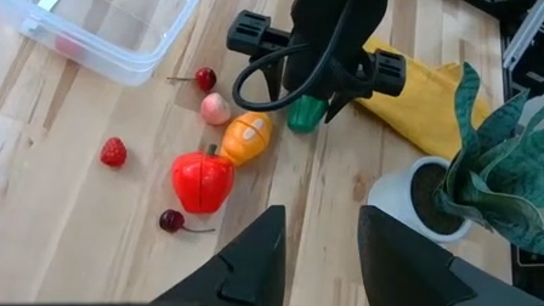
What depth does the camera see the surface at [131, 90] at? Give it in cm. It's about 41.1 cm away.
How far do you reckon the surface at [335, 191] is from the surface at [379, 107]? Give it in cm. Best guess: 12.8 cm.
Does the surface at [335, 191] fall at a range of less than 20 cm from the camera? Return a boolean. false
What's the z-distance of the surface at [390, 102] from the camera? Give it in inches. The camera is 20.0 in from the surface at [390, 102].
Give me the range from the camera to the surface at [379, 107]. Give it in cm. The surface at [379, 107] sits about 49.9 cm away.
